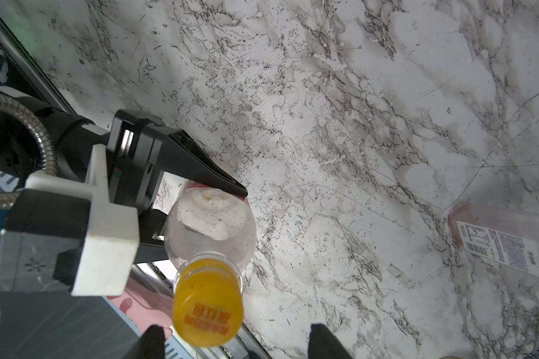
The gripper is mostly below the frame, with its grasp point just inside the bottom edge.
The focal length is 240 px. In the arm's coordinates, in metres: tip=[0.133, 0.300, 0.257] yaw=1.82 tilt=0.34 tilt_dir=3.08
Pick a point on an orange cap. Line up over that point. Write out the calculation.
Orange cap: at (208, 316)
Spot straight below the gripper: (241, 341)
Gap right in the picture ≈ -0.014 m
Gap up in the picture ≈ 0.011 m
Picture right, in the arm's axes = (cos(yaw), sin(yaw)) = (cos(1.82), sin(1.82)) = (-0.247, 0.969)
Picture up, in the arm's axes = (-sin(yaw), cos(yaw)) = (-0.969, -0.247)
Move = gap right × picture right + gap up × picture up = -0.014 × (-0.247, 0.969) + 0.011 × (-0.969, -0.247) = (-0.007, -0.016) m
New position = tip + move = (0.133, 0.300) + (-0.007, -0.016) = (0.126, 0.284) m
Length of the move = √((-0.007)² + (-0.016)²) = 0.017 m
Lined up already (within 0.02 m)? 0.017 < 0.02, so yes
